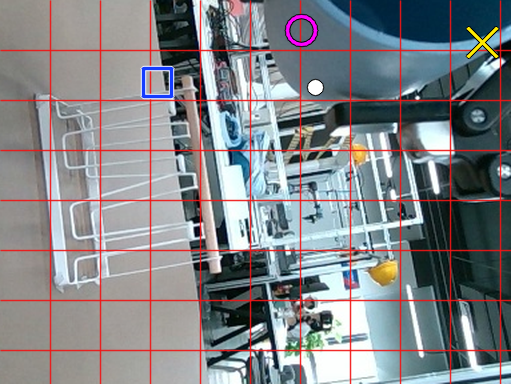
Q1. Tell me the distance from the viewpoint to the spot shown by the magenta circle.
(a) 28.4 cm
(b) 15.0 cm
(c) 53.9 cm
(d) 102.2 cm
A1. b

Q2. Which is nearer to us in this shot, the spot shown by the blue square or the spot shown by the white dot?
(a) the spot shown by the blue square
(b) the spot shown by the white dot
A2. b

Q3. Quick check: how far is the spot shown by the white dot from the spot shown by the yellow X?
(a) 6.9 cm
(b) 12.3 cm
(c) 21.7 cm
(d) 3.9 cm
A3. a

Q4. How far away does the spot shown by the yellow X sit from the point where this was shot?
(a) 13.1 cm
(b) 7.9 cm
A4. a

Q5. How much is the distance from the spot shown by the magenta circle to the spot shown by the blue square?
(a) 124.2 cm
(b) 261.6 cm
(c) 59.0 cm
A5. a

